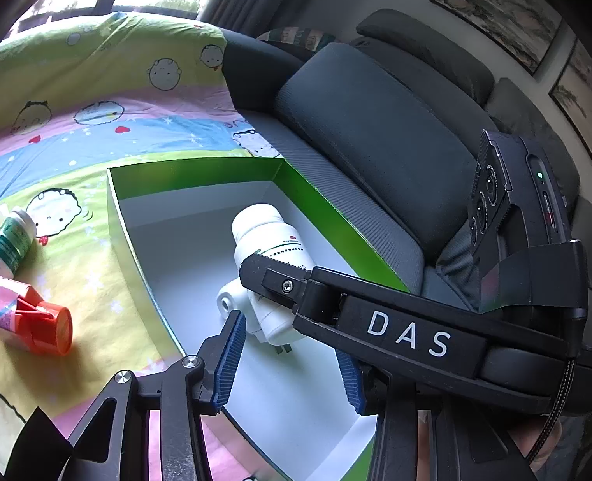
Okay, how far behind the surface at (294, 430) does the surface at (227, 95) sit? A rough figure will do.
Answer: 34 cm
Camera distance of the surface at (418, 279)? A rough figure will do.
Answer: 48 cm
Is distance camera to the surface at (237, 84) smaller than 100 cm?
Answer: Yes
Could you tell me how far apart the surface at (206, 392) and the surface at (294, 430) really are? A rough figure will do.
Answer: 13 cm
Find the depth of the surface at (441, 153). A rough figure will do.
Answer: 55 cm
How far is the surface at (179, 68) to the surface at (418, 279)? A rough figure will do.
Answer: 71 cm
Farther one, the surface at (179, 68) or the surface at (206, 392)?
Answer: The surface at (179, 68)
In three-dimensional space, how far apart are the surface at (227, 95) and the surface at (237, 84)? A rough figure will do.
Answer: 10 cm
